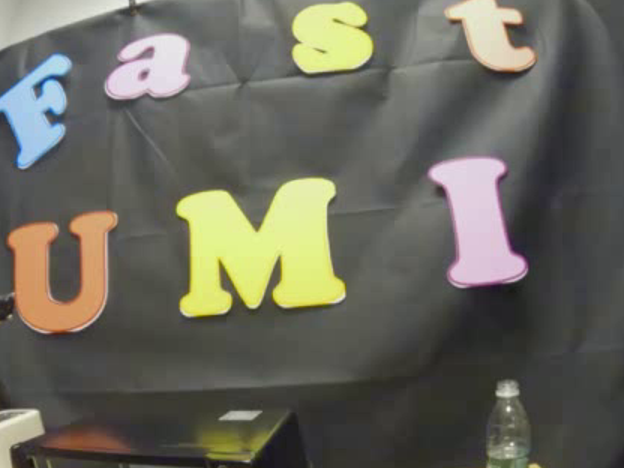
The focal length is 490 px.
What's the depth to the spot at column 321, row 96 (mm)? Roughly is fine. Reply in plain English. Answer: The camera is 1076 millimetres from the spot at column 321, row 96.
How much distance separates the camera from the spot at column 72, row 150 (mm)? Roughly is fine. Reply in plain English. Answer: It's roughly 1104 millimetres from the lens.
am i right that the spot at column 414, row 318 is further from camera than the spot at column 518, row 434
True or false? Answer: true
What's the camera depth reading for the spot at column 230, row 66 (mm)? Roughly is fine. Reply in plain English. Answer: 1122 millimetres or so.
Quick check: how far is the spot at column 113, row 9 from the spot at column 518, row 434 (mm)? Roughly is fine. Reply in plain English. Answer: Close to 1557 millimetres.
